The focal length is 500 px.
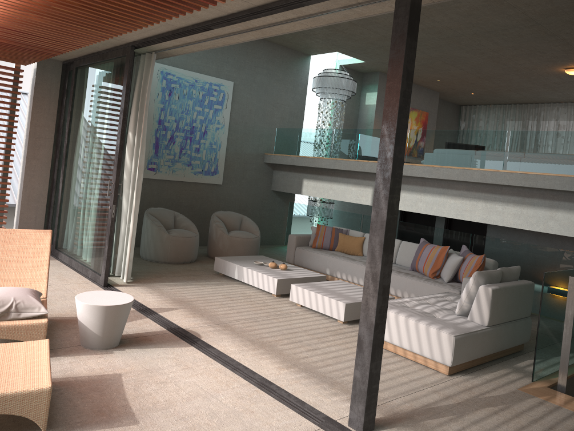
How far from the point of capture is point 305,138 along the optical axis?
32.9 ft

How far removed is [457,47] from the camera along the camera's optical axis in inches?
362

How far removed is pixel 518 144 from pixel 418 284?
2.38 meters

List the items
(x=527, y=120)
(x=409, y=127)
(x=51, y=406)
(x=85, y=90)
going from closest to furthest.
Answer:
(x=51, y=406) < (x=85, y=90) < (x=409, y=127) < (x=527, y=120)

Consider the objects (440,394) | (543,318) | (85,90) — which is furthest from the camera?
(85,90)

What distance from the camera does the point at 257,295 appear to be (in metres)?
6.60

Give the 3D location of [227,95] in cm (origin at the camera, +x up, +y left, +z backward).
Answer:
(236, 117, -979)

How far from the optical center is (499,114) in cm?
1456

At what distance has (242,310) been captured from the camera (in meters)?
5.84

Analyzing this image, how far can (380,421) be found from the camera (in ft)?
11.6

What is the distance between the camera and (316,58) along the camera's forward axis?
11416 mm

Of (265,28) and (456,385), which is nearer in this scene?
(456,385)

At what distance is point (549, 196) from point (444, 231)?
198cm

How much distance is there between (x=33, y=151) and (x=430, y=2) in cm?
646

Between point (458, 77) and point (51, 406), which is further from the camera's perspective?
point (458, 77)

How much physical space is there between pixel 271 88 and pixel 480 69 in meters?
4.55

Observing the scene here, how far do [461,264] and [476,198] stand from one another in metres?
1.19

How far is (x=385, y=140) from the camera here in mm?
3242

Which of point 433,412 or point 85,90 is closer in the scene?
point 433,412

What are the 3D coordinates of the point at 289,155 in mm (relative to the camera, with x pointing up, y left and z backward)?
(1209, -46, -10060)

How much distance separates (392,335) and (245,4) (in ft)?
10.8

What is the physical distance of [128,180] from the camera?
654 centimetres

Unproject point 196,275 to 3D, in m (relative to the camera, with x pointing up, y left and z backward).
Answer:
(-0.85, 1.30, -7.35)
